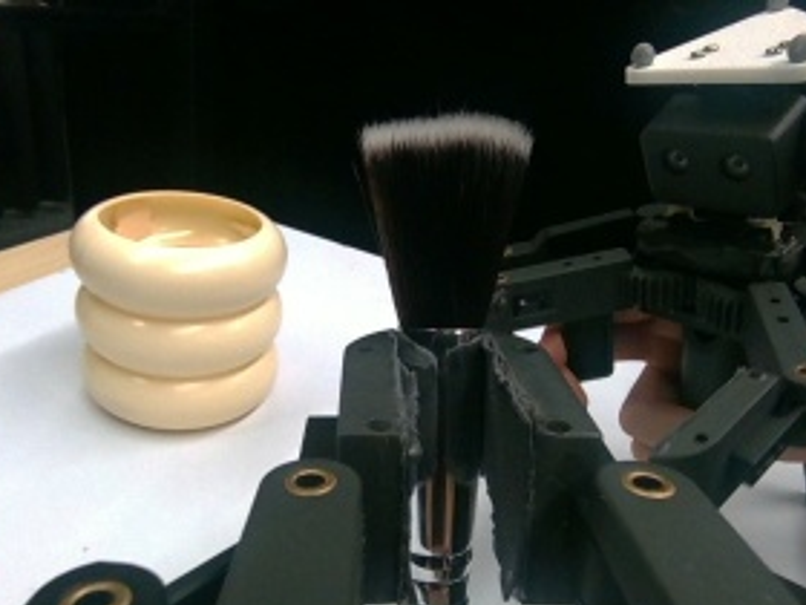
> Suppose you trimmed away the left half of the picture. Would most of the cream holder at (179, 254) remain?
no
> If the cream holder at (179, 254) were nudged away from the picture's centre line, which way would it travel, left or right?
left
